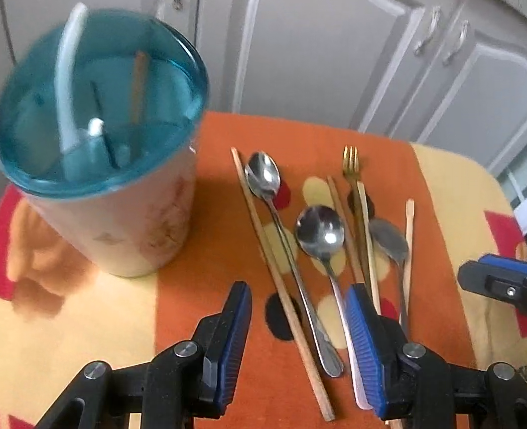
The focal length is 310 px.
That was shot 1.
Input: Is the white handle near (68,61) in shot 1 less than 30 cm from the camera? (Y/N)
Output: Y
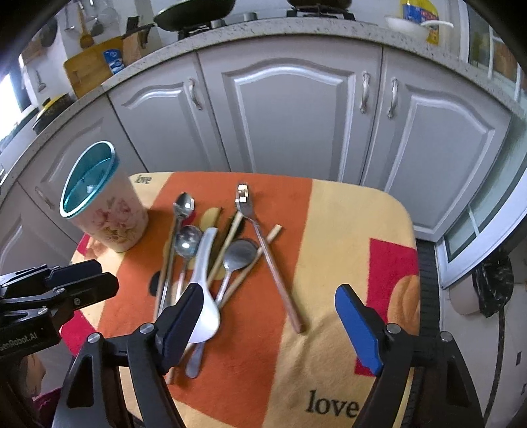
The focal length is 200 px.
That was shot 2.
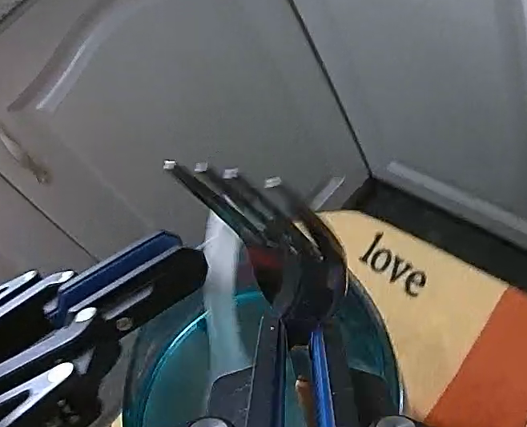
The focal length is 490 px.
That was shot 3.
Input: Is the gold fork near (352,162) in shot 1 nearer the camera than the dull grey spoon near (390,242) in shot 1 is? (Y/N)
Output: N
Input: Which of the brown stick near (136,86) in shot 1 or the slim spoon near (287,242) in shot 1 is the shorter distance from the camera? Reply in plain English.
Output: Between the slim spoon near (287,242) in shot 1 and the brown stick near (136,86) in shot 1, the nearer to the camera turns out to be the brown stick.
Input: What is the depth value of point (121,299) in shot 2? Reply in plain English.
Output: The distance from the camera to point (121,299) in shot 2 is 22.3 cm.
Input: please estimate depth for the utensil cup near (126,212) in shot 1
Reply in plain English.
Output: Seen from the camera, the utensil cup near (126,212) in shot 1 lies at a depth of 13.4 cm.
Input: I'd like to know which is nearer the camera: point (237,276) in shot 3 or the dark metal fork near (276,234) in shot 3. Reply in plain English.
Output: Of the dark metal fork near (276,234) in shot 3 and point (237,276) in shot 3, the one nearer the lens is the dark metal fork near (276,234) in shot 3.
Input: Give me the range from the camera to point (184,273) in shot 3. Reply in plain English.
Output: The distance from the camera to point (184,273) in shot 3 is 18.1 cm.
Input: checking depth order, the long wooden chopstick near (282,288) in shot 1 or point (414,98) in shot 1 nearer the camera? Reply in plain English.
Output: Checking the long wooden chopstick near (282,288) in shot 1 against point (414,98) in shot 1, the one with less depth is the long wooden chopstick near (282,288) in shot 1.
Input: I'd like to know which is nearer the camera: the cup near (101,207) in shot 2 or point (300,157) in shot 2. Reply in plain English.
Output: The nearer to the camera, of the cup near (101,207) in shot 2 and point (300,157) in shot 2, is the cup near (101,207) in shot 2.
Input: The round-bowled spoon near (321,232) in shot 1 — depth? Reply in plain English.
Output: The range from the camera to the round-bowled spoon near (321,232) in shot 1 is 23.2 cm.
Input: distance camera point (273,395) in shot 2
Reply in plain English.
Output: The distance from the camera to point (273,395) in shot 2 is 14.9 cm.
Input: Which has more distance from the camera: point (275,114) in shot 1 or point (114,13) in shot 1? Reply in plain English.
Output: Checking point (114,13) in shot 1 against point (275,114) in shot 1, the farther from the camera turns out to be point (275,114) in shot 1.
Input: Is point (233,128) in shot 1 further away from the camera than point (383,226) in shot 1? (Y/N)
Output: Y
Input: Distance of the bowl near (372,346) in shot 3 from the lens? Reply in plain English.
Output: The camera is separated from the bowl near (372,346) in shot 3 by 16.0 cm.
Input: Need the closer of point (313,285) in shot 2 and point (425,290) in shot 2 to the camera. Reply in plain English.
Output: When point (313,285) in shot 2 and point (425,290) in shot 2 are compared by distance to the camera, the closer is point (313,285) in shot 2.
